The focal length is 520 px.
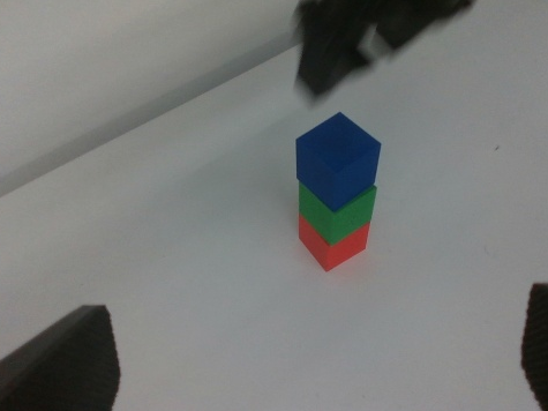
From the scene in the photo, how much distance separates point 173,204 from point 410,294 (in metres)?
0.26

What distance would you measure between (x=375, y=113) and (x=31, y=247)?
16.12 inches

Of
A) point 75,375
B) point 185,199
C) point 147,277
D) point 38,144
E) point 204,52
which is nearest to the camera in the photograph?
point 75,375

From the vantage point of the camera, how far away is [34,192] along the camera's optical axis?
1.934 feet

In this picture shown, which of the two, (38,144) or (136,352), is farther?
(38,144)

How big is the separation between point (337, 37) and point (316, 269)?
0.28 meters

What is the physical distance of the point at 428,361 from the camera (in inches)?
17.95

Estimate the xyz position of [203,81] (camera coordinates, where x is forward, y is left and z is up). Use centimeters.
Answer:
(72.8, 9.7, 17.1)

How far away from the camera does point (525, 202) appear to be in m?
0.55

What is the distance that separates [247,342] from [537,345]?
1.258ft

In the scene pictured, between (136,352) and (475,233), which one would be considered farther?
(475,233)

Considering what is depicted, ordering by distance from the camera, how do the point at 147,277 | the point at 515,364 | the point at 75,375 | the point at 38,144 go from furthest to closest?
the point at 38,144 > the point at 147,277 > the point at 515,364 > the point at 75,375

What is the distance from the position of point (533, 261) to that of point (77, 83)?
532 millimetres

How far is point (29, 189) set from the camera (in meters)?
0.59

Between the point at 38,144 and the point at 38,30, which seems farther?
the point at 38,144

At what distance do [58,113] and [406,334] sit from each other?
0.46 meters

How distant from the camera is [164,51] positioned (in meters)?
0.66

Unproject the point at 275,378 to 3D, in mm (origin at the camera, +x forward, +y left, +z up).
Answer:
(454, -1, -150)

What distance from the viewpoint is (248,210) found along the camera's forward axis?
21.97 inches

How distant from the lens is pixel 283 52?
708 millimetres

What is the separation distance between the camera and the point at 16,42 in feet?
1.79

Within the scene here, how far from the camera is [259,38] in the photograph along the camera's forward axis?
73.3 cm

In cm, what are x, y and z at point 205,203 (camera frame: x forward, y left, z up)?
(56.7, 7.3, 0.2)
